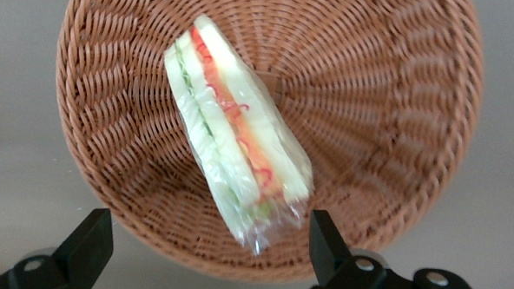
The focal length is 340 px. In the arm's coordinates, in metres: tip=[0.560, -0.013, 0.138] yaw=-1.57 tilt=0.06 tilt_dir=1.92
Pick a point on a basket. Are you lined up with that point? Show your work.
Basket: at (375, 24)
Spot straight below the gripper: (221, 183)
Offset right in the picture ~ 0.112 m
Offset up in the picture ~ 0.095 m
Picture right, in the arm's axes = (cos(yaw), sin(yaw)) = (cos(-1.57), sin(-1.57)) = (0.001, -1.000)
Picture up, in the arm's axes = (-sin(yaw), cos(yaw)) = (1.000, 0.001)
Move = offset right * picture right + offset up * picture up = 0.112 * (0.001, -1.000) + 0.095 * (1.000, 0.001) = (0.095, -0.112) m
Target = tip + move = (0.560, -0.013) + (0.095, -0.112) = (0.655, -0.125) m
Length of the move = sqrt(0.095**2 + (-0.112)**2) = 0.147 m
Lined up (within 0.02 m)? 0.147 >= 0.02, so no
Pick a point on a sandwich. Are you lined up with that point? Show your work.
Sandwich: at (236, 137)
Spot straight below the gripper: (221, 183)
Offset right in the picture ~ 0.009 m
Offset up in the picture ~ 0.027 m
Picture right, in the arm's axes = (cos(yaw), sin(yaw)) = (cos(-1.57), sin(-1.57)) = (0.001, -1.000)
Picture up, in the arm's axes = (-sin(yaw), cos(yaw)) = (1.000, 0.001)
Move = offset right * picture right + offset up * picture up = 0.009 * (0.001, -1.000) + 0.027 * (1.000, 0.001) = (0.027, -0.009) m
Target = tip + move = (0.560, -0.013) + (0.027, -0.009) = (0.587, -0.022) m
Length of the move = sqrt(0.027**2 + (-0.009)**2) = 0.028 m
Lined up (within 0.02 m)? 0.028 >= 0.02, so no
